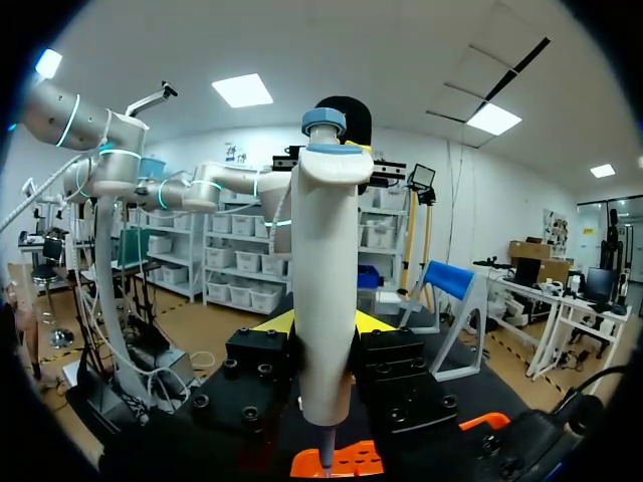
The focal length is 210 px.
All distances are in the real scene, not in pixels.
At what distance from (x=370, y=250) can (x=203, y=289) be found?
2.121 m

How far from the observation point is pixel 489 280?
1805 mm

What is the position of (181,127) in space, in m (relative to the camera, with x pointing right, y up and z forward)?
(-2.414, 1.805, 2.586)

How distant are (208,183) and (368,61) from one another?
174.5 cm

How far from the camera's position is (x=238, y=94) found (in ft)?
6.368

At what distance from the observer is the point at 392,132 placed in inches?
105.10

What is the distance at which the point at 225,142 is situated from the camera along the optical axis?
9.403 feet

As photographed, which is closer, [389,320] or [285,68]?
[389,320]

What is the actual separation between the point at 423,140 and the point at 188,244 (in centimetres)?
392.2

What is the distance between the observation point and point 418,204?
102.53 inches

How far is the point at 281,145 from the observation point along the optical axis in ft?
9.163

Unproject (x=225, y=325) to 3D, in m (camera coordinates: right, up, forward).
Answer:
(-1.077, -0.972, 1.944)

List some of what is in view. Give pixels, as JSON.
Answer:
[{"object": "pipette", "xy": [324, 251]}]

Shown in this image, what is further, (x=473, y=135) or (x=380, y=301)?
(x=473, y=135)

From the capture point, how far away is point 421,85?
1591mm

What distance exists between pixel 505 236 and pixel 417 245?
5.616 ft

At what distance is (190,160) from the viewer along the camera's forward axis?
9.573 feet

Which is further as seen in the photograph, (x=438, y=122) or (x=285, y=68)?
(x=438, y=122)
